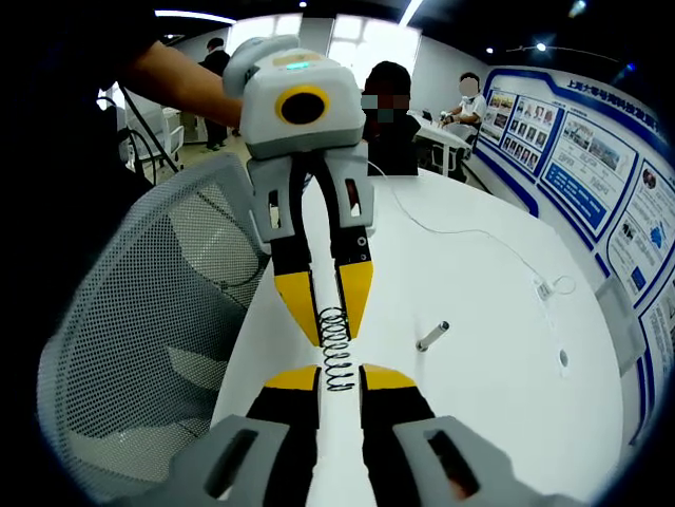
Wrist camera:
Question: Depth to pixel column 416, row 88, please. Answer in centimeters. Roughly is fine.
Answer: 312 cm

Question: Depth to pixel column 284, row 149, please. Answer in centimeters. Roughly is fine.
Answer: 13 cm

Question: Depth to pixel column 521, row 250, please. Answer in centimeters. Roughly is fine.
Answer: 48 cm

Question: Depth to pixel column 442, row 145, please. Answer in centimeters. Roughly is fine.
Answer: 191 cm

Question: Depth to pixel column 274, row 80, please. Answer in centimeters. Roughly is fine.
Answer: 8 cm

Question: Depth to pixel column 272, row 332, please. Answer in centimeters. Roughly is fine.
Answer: 24 cm

